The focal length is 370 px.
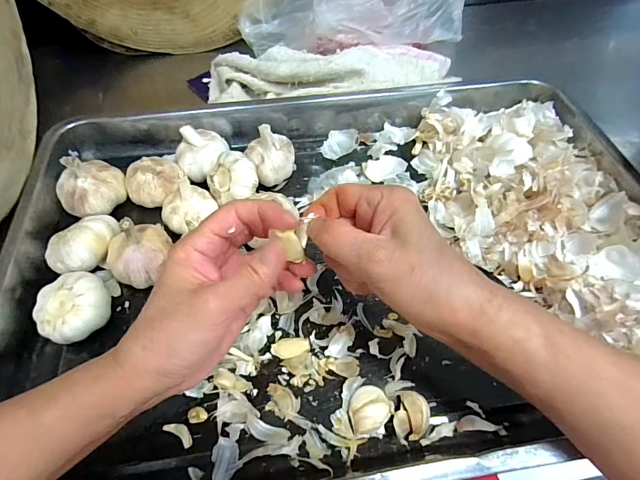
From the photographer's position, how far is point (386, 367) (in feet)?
1.02

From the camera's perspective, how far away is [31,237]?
339 mm

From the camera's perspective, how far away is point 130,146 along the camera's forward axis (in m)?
0.44

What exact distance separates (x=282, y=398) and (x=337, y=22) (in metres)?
0.44

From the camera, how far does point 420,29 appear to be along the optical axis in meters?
0.50

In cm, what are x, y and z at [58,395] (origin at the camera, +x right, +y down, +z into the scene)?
(-14.0, 8.3, 19.7)

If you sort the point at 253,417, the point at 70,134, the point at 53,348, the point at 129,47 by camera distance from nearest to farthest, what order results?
the point at 253,417, the point at 53,348, the point at 70,134, the point at 129,47

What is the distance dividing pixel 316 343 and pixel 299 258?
0.11 m

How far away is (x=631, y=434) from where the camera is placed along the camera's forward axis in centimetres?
19.3

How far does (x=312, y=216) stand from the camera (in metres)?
0.24

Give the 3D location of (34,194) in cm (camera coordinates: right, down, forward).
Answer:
(-27.1, -4.3, 34.9)

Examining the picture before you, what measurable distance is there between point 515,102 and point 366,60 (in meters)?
0.19

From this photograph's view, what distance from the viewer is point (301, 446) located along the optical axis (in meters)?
0.28

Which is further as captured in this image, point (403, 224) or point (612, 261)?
point (612, 261)

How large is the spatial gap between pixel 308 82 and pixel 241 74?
88 mm

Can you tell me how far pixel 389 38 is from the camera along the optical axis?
0.49 metres

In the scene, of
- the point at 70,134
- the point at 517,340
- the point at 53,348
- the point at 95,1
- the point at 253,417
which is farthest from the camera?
the point at 95,1

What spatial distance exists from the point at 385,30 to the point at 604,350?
43.4 centimetres

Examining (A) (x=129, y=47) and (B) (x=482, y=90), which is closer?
(B) (x=482, y=90)

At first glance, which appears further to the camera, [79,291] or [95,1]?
[95,1]

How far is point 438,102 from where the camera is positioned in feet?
1.45

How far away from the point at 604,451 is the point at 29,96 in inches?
25.07

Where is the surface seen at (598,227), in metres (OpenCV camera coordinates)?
(0.267, -0.012, 0.366)
